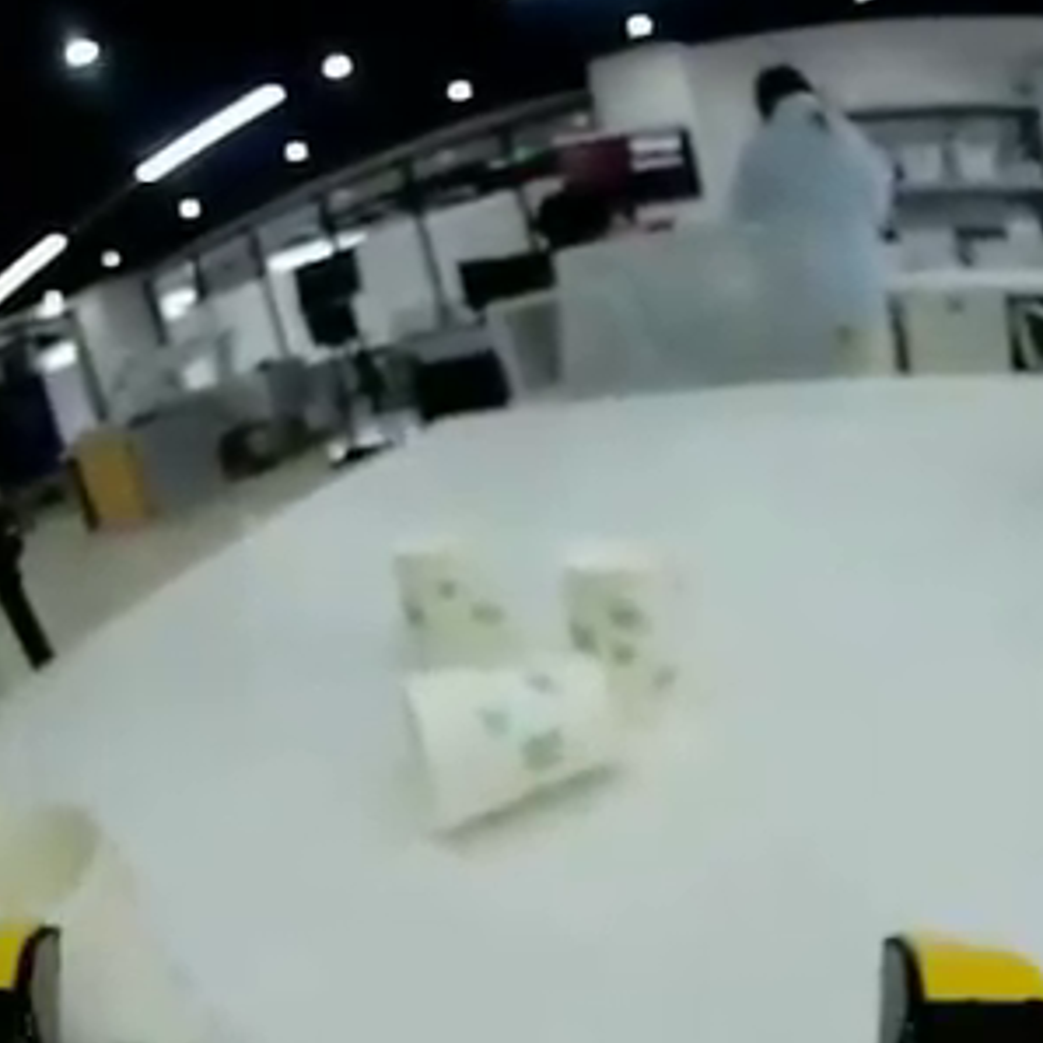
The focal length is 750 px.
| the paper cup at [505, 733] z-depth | 29.2 cm. |
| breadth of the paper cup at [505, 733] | 5.7 cm. |
